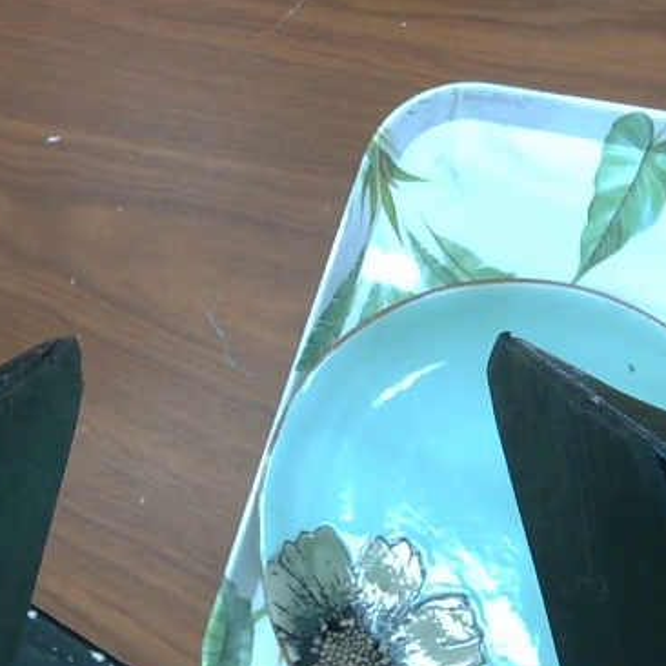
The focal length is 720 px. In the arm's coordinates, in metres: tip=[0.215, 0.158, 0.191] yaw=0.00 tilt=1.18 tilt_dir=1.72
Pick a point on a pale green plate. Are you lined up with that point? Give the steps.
Pale green plate: pixel (430, 446)
Going straight down, the gripper lands at: (419, 411)
Gap right in the image ≈ 0.003 m
Gap up in the image ≈ -0.015 m
Image right, in the arm's axes = (cos(yaw), sin(yaw)) = (cos(0.00), sin(0.00)) = (1.000, 0.000)
Image up, in the arm's axes = (-sin(yaw), cos(yaw)) = (0.000, 1.000)
Move = gap right * image right + gap up * image up = 0.003 * (1.000, 0.000) + (-0.015) * (0.000, 1.000) = (0.003, -0.015) m
Target = tip + move = (0.215, 0.158) + (0.003, -0.015) = (0.218, 0.143) m
Distance to move = sqrt(0.003^2 + (-0.015)^2) = 0.015 m
Lined up (within 0.02 m)? 0.015 < 0.02, so yes
